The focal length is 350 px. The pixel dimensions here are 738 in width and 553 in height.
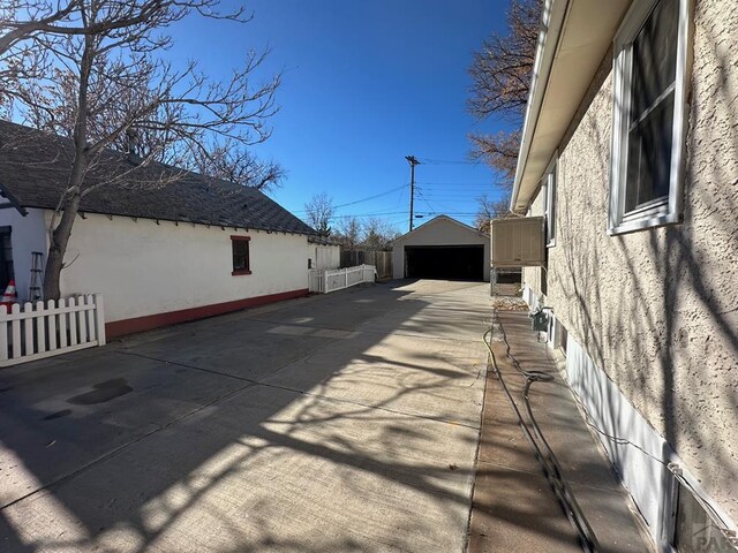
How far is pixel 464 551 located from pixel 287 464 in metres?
1.44

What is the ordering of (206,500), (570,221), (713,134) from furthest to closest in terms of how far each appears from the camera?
(570,221) > (206,500) > (713,134)

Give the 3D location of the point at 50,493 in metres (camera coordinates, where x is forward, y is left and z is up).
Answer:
(2.50, 2.27, -1.55)

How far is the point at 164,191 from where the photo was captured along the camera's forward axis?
10.1 m

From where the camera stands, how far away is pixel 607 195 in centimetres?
296

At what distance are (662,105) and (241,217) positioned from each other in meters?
11.5

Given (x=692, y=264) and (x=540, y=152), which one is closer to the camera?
(x=692, y=264)

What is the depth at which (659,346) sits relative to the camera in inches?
77.9

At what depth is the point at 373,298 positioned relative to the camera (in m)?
12.9

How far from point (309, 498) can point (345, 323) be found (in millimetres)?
6035

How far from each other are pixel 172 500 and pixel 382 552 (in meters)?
1.48

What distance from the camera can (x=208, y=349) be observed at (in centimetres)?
634

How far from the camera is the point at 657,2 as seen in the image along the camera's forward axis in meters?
2.28

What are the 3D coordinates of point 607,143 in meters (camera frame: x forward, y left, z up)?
(3.05, -2.07, 1.16)

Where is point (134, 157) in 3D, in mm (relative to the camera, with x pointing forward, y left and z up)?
(10586, 7089, 3605)

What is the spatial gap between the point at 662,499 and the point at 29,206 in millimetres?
8974

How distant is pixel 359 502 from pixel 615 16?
13.6ft

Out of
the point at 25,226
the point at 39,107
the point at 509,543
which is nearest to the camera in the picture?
the point at 509,543

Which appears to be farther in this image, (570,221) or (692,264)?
(570,221)

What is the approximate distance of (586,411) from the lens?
11.5 feet

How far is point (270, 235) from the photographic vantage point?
41.7ft

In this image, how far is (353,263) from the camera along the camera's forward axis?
67.3ft

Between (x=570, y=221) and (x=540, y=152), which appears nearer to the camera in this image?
(x=570, y=221)
